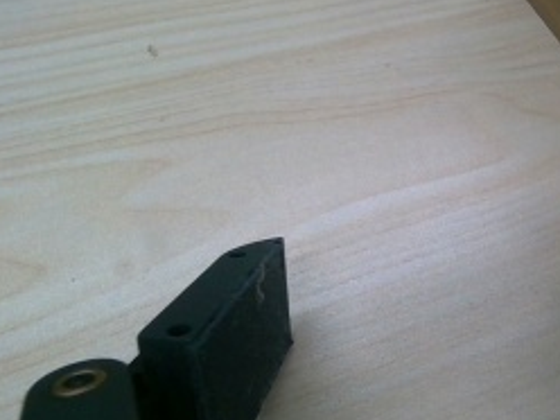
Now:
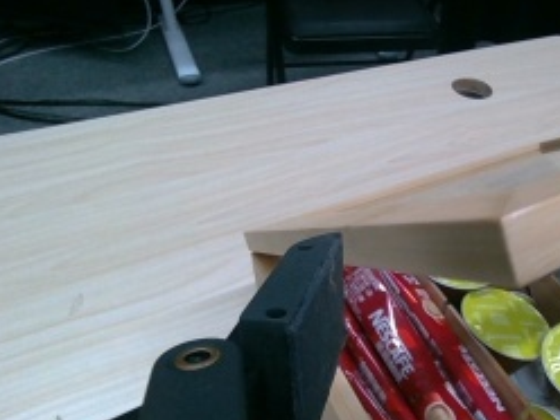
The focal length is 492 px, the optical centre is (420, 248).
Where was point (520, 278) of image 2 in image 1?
moved
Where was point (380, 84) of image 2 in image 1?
out of view
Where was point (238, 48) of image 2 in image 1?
out of view
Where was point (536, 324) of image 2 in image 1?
out of view
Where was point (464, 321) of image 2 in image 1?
out of view
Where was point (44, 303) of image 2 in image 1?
out of view
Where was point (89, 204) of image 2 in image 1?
out of view
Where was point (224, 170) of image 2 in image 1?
out of view
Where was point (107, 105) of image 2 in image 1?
out of view
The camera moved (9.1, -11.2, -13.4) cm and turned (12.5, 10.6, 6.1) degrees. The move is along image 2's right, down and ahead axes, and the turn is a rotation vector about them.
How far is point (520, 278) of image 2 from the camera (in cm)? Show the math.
In image 1: it moved, so can't triangulate
Estimated depth ≈ 8.5 cm
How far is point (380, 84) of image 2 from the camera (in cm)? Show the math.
In image 1: out of view, so can't triangulate
Estimated depth ≈ 57.2 cm
